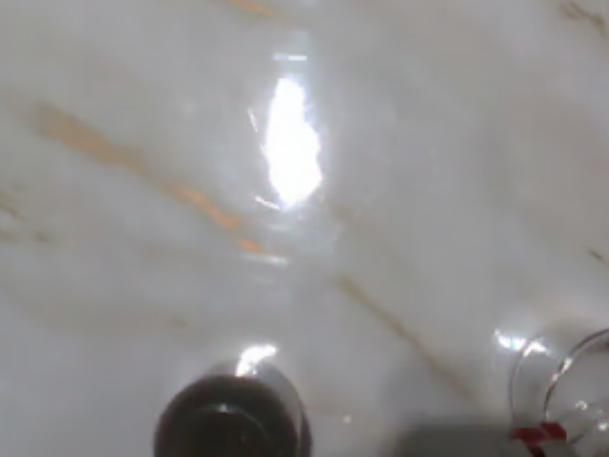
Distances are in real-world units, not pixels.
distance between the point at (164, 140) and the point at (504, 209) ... 159 mm.
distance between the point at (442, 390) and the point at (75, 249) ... 178 mm.
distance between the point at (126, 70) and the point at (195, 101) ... 34 mm.
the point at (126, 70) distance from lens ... 467 mm.
